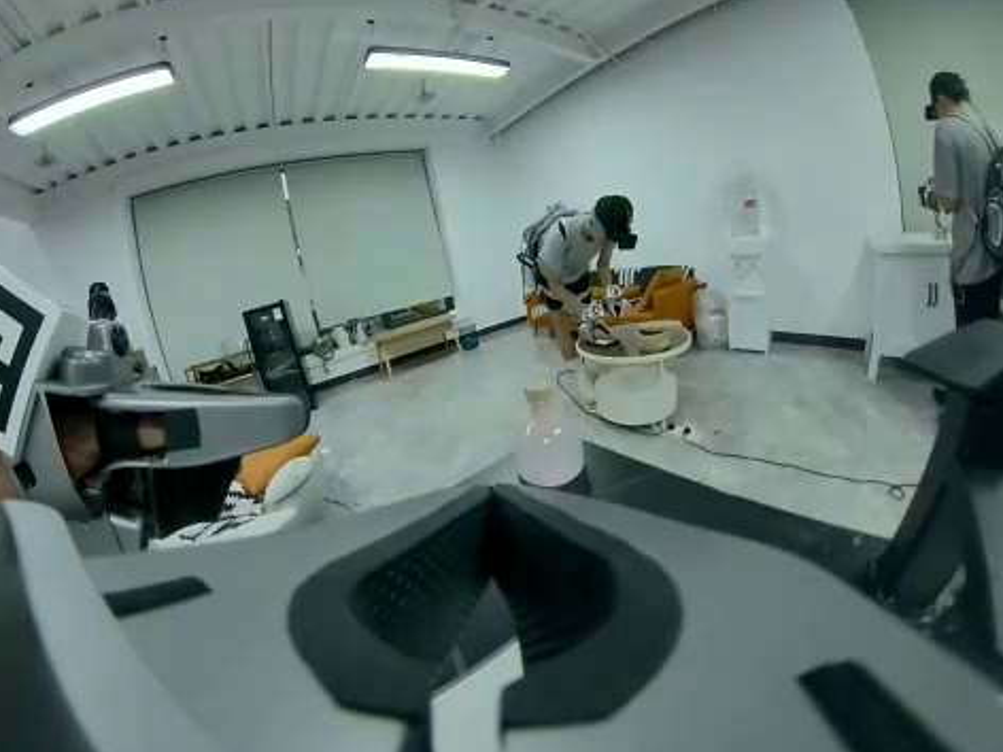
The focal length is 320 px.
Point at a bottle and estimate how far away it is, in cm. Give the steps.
Location: (551, 438)
Opposite edges: (521, 436), (581, 436)
Apparent size = 581 - 521 = 60 px
Physical size: about 6.3 cm
Distance from the camera = focal length * physical size / apparent size = 320 * 6.3 / 60 = 33.6 cm
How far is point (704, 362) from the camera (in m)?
2.05
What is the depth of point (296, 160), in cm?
287.0
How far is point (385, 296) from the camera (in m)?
3.57
